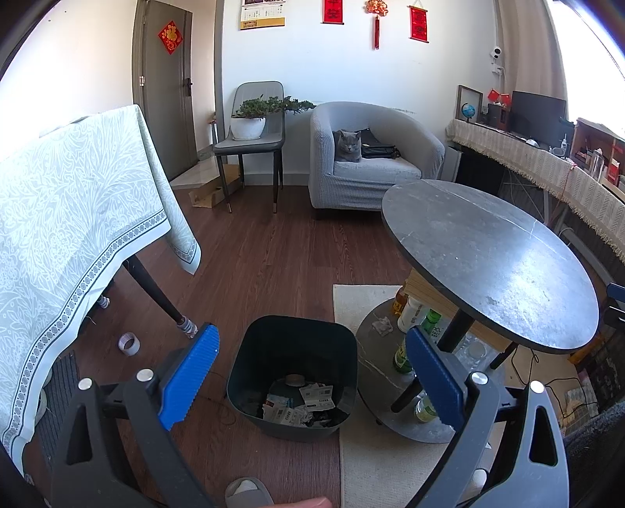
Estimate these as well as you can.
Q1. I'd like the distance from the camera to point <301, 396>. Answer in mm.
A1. 592 millimeters

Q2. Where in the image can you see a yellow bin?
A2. I don't see the yellow bin anywhere in the frame.

